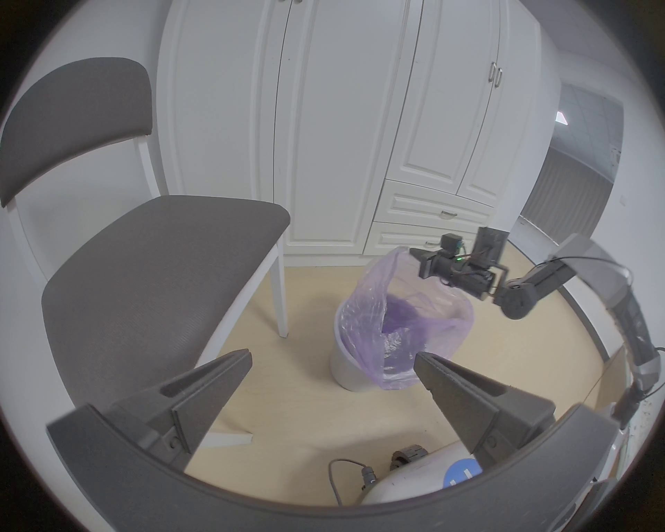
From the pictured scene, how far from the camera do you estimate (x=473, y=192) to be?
716mm

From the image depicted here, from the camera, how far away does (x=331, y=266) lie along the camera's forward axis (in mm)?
882

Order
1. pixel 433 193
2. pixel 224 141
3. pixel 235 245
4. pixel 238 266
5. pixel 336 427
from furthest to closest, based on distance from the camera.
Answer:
pixel 433 193 → pixel 224 141 → pixel 336 427 → pixel 235 245 → pixel 238 266

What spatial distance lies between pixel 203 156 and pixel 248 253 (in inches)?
20.34

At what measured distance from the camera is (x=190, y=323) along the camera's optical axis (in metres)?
0.118

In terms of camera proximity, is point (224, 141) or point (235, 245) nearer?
point (235, 245)

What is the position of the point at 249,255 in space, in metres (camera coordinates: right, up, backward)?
(-0.097, 0.013, -0.199)

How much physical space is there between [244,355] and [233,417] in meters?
0.493

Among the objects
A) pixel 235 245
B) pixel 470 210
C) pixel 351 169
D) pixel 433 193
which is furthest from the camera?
pixel 470 210

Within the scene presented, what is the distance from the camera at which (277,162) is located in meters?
0.516

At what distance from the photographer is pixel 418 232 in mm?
820

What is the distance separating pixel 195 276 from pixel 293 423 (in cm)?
46.5

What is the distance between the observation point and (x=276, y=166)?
0.524 metres

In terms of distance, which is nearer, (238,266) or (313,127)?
(238,266)

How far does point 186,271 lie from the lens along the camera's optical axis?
0.157 metres

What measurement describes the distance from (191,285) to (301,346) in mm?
482

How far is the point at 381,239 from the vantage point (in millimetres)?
811

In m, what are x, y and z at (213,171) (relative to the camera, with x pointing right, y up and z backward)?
(-0.388, 0.311, -0.483)

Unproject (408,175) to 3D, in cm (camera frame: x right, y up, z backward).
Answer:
(29.8, 35.2, -62.0)

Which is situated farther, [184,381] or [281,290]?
[281,290]

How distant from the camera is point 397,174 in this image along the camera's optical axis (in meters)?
0.614

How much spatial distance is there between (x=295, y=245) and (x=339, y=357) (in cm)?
51.0

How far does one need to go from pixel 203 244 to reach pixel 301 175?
0.464 meters
